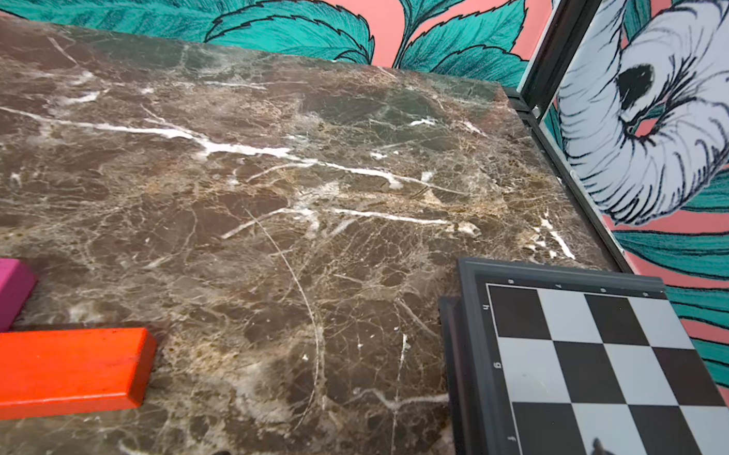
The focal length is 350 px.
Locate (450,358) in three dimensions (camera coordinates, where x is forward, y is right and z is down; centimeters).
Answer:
(17.8, 4.7, 6.6)

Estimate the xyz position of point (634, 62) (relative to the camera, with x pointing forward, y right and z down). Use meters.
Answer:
(0.326, 0.264, -0.149)

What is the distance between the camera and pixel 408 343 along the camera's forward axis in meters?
0.185

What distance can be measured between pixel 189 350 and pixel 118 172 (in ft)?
0.430

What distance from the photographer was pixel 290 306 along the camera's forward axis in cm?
19.4

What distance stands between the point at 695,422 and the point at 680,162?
23.0 centimetres

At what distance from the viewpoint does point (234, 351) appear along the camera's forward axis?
0.572 feet

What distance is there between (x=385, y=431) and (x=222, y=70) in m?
0.312

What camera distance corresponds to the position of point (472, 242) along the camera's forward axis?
0.241m

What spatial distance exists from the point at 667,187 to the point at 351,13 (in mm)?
347

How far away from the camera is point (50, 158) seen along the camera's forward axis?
0.246 m

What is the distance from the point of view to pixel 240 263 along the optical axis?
0.209 meters

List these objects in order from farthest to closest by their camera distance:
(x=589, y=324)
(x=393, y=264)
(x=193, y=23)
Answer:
(x=193, y=23), (x=393, y=264), (x=589, y=324)

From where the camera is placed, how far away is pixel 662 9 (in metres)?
0.301

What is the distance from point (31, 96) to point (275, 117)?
0.158m

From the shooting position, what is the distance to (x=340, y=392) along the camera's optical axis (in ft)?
0.543

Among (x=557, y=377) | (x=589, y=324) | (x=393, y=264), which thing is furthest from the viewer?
(x=393, y=264)

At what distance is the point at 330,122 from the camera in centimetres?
31.3

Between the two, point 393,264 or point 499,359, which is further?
point 393,264

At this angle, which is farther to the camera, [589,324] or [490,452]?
[589,324]

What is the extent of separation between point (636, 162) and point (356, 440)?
34.6cm

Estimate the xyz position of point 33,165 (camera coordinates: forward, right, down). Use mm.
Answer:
(241, -195, -32)

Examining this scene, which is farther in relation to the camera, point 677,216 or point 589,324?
point 677,216
